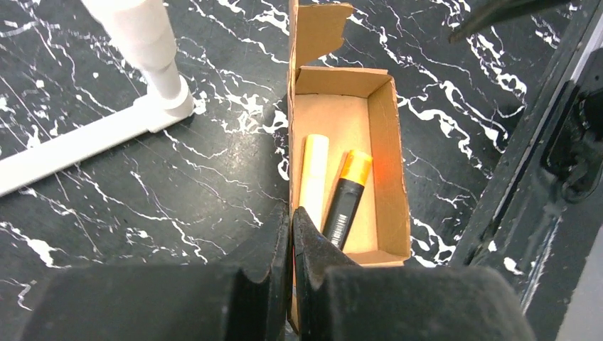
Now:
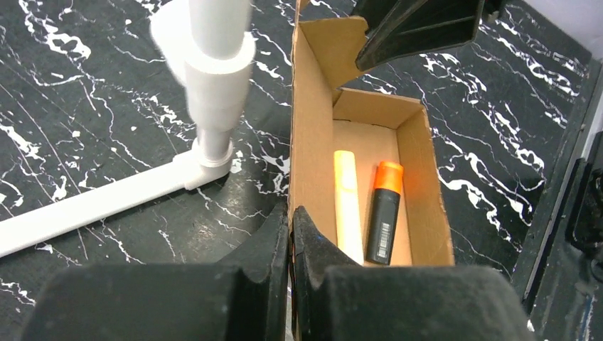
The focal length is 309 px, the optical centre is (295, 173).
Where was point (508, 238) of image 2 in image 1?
[478, 165]
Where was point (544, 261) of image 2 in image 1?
[515, 186]
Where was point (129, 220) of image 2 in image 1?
[101, 164]
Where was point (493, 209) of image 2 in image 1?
[465, 137]
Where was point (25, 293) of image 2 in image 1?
[17, 230]
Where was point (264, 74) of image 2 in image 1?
[224, 9]
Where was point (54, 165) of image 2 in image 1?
[23, 115]
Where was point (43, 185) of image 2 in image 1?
[16, 134]
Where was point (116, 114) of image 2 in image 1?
[77, 61]
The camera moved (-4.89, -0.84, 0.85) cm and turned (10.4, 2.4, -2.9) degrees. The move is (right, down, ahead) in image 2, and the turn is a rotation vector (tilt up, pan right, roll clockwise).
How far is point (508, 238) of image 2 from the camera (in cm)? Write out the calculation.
Same point in image 1: (478, 165)
Lens distortion: small
With the camera's turn undone = (478, 165) rotated by (-10.4, -2.4, 2.9) degrees = (462, 230)
Disparity in x = 462 - 508 = -46 px
Pixels from centre = 462 - 295 = 167 px
Depth = (focal length · move right - pixels from centre · move ahead) / disparity = (309 · (-4.89) - 167 · 0.85) / (-46) = (-1511.01 - 141.95) / (-46) = -1652.96 / (-46) = 35.9 cm
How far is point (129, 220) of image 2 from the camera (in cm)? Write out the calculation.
Same point in image 1: (101, 164)
Lens distortion: small
With the camera's turn undone = (101, 164) rotated by (-10.4, -2.4, 2.9) degrees = (80, 210)
Disparity in x = 80 - 129 = -49 px
Pixels from centre = 80 - 295 = -215 px
Depth = (focal length · move right - pixels from centre · move ahead) / disparity = (309 · (-4.89) - (-215) · 0.85) / (-49) = (-1511.01 - (-182.75)) / (-49) = -1328.26 / (-49) = 27.1 cm
